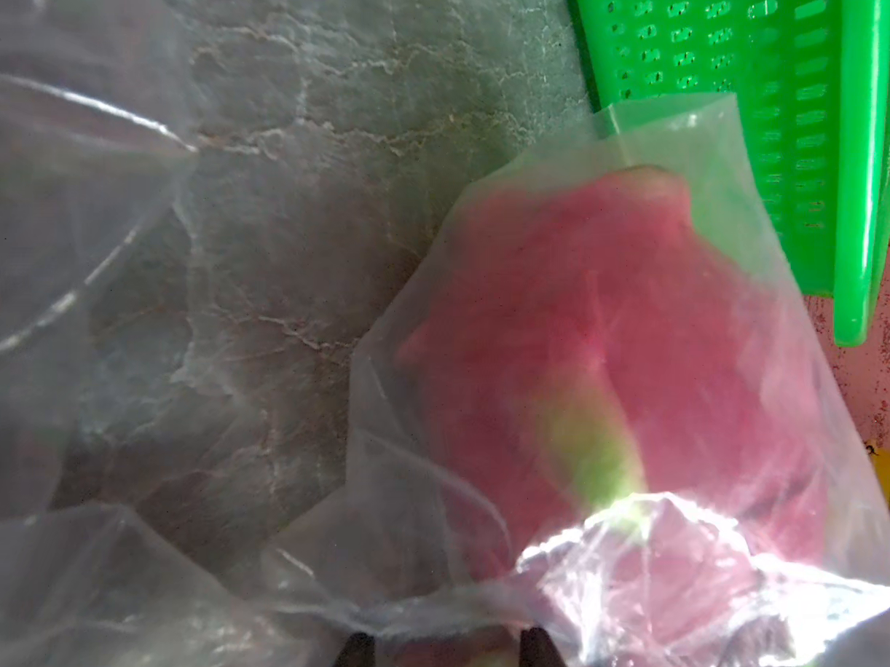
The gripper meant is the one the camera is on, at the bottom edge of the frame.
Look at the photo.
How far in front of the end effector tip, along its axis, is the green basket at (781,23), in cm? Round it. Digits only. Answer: 11
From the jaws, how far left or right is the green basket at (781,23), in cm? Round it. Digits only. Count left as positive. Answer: -10
